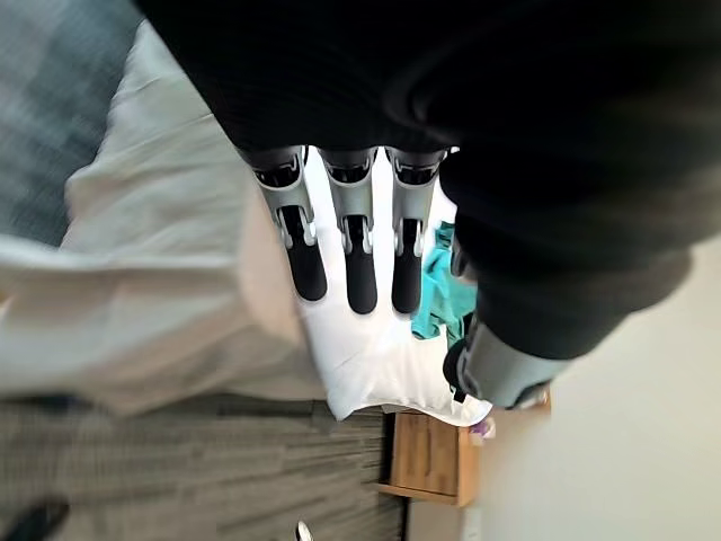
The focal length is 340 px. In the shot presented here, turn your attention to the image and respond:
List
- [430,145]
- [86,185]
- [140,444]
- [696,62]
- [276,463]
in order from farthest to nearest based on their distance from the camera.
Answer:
[276,463] → [140,444] → [86,185] → [430,145] → [696,62]

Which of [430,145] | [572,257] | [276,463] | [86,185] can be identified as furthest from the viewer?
[276,463]

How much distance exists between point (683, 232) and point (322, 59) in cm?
7.0

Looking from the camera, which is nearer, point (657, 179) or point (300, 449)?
point (657, 179)

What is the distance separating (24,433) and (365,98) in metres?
0.894

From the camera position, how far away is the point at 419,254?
15.5 cm

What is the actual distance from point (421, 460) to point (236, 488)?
38.35 inches

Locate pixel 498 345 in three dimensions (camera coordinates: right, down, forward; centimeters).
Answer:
(3.6, 1.8, 9.5)

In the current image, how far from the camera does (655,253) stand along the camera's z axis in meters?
0.062

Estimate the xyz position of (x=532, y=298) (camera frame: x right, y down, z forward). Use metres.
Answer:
(0.036, 0.004, 0.075)

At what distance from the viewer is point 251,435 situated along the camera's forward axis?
1066 millimetres

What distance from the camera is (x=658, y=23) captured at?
0.133 feet

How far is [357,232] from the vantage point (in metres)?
0.153

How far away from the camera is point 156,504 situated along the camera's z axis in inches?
31.67

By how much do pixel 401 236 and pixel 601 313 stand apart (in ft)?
0.290

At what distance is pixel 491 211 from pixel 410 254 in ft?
0.289

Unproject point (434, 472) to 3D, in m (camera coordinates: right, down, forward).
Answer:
(0.308, 0.916, 1.631)

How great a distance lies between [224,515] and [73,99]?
1.086m

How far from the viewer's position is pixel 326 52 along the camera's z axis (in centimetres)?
6.0

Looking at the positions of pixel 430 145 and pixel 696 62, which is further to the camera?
pixel 430 145

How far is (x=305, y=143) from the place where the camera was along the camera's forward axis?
9.1 centimetres

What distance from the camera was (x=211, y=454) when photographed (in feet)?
3.085
